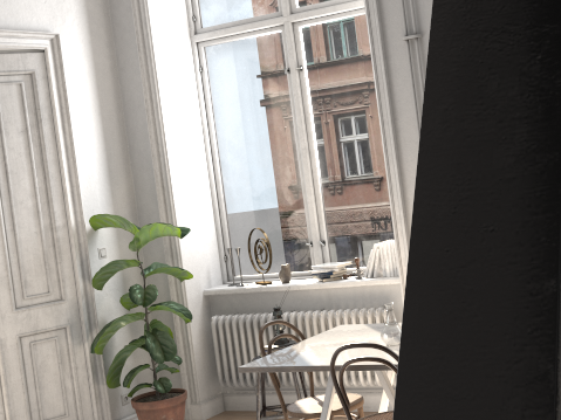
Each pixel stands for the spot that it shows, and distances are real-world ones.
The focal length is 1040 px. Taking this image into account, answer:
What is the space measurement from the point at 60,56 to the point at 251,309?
2.30 m

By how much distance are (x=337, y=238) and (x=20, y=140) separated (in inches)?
91.8

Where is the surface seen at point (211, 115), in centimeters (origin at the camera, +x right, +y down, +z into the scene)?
(-53, -74, 812)

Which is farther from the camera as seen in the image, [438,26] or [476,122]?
[438,26]

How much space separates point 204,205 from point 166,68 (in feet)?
3.56

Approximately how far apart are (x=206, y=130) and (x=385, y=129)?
1860 millimetres

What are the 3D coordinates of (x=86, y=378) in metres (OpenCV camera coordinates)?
(-1.35, 1.18, 7.42)

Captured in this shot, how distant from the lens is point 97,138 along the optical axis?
25.2 feet

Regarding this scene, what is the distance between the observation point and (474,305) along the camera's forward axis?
48 cm

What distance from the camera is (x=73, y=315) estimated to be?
7385 mm

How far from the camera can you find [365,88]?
7389 mm

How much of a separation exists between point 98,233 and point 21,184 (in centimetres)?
69

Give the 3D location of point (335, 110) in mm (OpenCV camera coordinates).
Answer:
(402, -726, 7541)

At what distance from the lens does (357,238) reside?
24.8ft

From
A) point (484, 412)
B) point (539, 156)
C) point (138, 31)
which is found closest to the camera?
point (484, 412)

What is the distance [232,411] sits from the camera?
7995mm

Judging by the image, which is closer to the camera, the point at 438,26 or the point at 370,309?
the point at 438,26

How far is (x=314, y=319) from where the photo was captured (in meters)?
7.33

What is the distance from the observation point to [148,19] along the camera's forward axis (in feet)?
25.3

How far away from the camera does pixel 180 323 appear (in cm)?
785

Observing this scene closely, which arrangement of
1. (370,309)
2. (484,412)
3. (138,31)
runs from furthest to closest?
1. (138,31)
2. (370,309)
3. (484,412)

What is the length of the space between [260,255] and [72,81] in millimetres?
1910

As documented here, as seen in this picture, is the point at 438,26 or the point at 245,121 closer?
the point at 438,26
